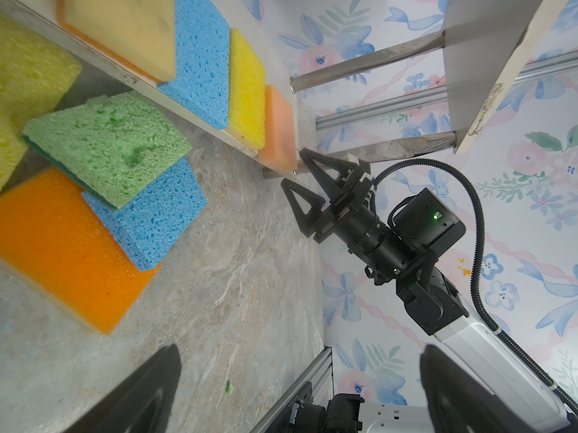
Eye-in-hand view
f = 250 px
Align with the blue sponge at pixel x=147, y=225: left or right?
For the blue sponge at pixel x=147, y=225, it's left.
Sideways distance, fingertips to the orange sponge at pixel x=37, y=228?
Approximately 175 millimeters left.
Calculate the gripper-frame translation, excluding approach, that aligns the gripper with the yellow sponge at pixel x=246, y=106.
60 millimeters left and 63 millimeters up, roughly.
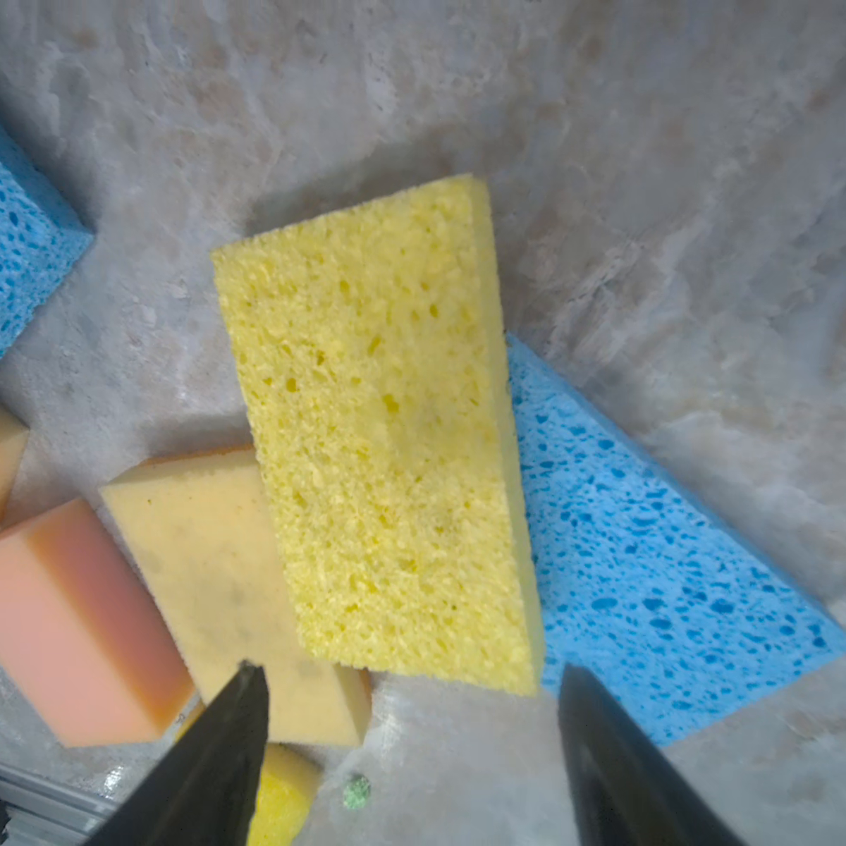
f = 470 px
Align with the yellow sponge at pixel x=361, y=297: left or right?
For the yellow sponge at pixel x=361, y=297, it's left.
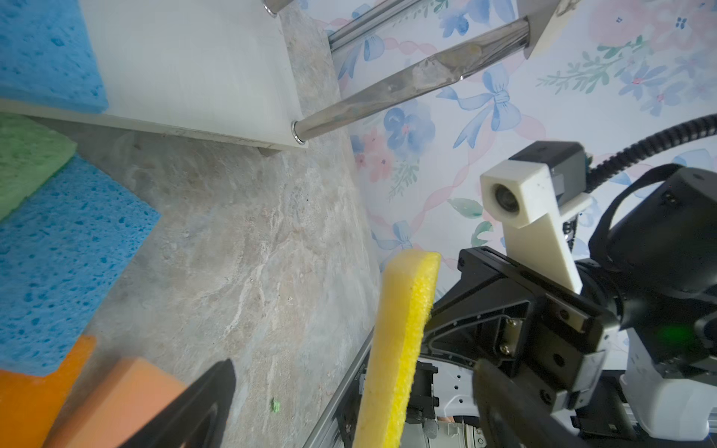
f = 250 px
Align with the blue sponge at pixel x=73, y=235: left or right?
For the blue sponge at pixel x=73, y=235, it's left.
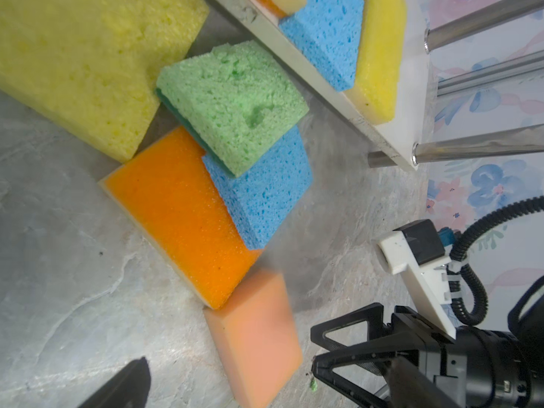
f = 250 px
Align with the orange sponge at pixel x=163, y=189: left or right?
For the orange sponge at pixel x=163, y=189, it's left.
